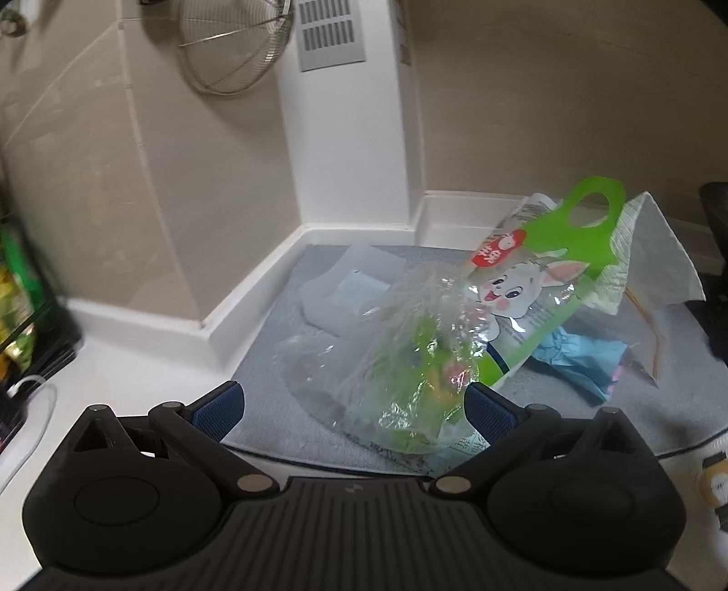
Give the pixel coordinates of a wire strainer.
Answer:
(231, 49)

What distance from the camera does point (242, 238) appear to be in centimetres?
33.3

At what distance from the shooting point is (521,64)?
356 millimetres

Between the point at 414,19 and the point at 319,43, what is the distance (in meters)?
0.178

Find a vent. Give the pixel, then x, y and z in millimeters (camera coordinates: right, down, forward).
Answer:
(330, 34), at (-35, -312, 297)

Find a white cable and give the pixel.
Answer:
(51, 408)

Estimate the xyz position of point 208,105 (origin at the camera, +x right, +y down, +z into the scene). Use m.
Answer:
(-0.140, -0.185, 0.250)

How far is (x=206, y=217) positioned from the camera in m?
0.281

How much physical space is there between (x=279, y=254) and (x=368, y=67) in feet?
0.802

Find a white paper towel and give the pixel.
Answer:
(655, 258)

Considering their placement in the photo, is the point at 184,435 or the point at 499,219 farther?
the point at 499,219

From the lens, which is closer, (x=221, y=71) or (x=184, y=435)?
(x=184, y=435)

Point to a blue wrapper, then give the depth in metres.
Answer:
(577,359), 0.222 metres

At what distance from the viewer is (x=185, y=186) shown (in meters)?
0.250

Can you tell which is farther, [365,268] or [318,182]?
[318,182]

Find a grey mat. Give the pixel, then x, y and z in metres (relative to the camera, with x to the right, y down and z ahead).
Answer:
(259,383), at (-0.087, 0.066, 0.278)

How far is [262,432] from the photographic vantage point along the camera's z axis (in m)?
0.237

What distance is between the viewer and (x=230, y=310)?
30.8 cm

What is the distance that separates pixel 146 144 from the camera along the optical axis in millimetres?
201

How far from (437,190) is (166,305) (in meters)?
0.424

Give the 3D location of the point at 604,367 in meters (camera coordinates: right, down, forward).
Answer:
(0.181, 0.045, 0.202)

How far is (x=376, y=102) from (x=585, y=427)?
377mm

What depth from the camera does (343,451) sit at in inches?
8.73
